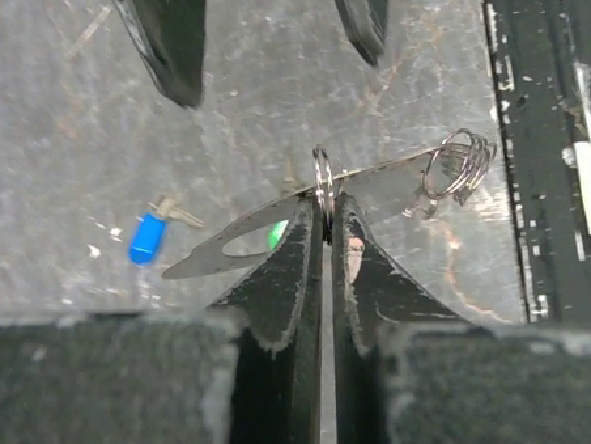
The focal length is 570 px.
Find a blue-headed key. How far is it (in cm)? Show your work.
Location: (152, 227)
Edge pixels: (130, 247), (183, 211)
Span in the image = √((183 - 130)² + (247 - 211)²) = 64 px
Physical span ≈ 5.2 cm
Depth = focal length · physical span / span in the image = 570 · 5.2 / 64 = 46.3 cm
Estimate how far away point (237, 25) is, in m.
0.537
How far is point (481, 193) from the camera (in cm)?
42.9
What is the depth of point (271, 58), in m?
0.516
